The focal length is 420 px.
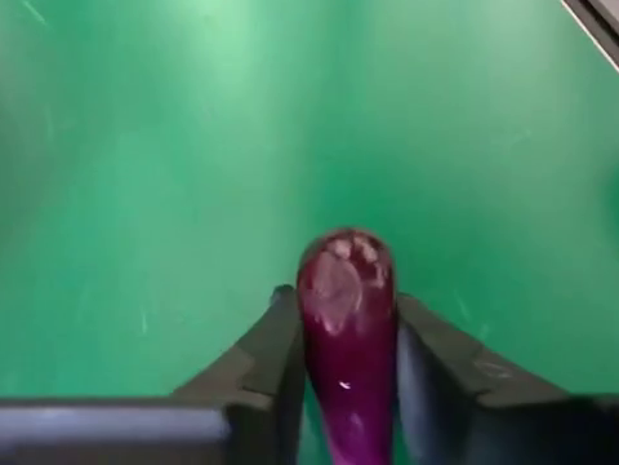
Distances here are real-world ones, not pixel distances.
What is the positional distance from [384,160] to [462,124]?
0.116 feet

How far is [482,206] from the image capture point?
0.428ft

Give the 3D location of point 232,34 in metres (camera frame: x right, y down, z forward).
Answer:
(-0.030, -0.076, 0.161)

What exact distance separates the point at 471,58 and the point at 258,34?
85mm

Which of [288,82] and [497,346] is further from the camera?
[288,82]

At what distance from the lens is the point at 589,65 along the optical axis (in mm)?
172

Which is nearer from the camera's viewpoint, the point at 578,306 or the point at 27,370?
the point at 27,370

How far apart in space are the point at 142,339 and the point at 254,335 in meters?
0.037

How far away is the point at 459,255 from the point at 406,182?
28 mm

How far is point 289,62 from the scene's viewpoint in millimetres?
156

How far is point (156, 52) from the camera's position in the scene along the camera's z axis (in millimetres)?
151

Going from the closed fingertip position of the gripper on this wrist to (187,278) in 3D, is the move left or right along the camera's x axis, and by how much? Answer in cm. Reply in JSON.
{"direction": "left", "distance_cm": 4.2}

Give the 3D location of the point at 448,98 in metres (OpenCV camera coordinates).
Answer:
(0.051, -0.049, 0.154)

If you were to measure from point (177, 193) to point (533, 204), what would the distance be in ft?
0.362

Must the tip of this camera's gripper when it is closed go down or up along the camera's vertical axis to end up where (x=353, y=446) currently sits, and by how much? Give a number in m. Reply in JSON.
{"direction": "down", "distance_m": 0.026}

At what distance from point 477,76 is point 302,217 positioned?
96 millimetres

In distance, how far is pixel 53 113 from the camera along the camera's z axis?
13.2cm

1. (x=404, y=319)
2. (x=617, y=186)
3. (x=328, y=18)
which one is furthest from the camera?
(x=328, y=18)

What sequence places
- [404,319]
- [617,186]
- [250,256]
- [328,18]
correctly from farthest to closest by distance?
[328,18] → [617,186] → [250,256] → [404,319]

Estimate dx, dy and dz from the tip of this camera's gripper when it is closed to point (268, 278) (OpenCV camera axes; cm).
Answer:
(-2.0, -0.8, 0.2)

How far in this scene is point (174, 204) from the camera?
120 millimetres

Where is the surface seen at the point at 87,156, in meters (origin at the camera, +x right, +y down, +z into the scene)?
(-0.067, -0.023, 0.125)

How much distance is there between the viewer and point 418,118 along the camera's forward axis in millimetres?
147

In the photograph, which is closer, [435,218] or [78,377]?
[78,377]

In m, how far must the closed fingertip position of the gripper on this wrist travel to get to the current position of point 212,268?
0.037

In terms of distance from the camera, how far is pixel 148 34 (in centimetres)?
15.7

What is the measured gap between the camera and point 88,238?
0.366ft
